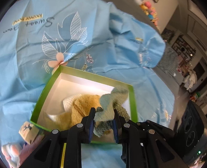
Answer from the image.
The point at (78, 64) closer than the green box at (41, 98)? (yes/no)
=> No
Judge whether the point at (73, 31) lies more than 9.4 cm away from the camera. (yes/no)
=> Yes
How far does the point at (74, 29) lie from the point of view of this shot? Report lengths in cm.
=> 20.0 cm
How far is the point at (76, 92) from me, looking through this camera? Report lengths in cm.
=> 28.0 cm
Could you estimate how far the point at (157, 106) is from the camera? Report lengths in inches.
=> 14.4 in
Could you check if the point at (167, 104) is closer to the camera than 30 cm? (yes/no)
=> No
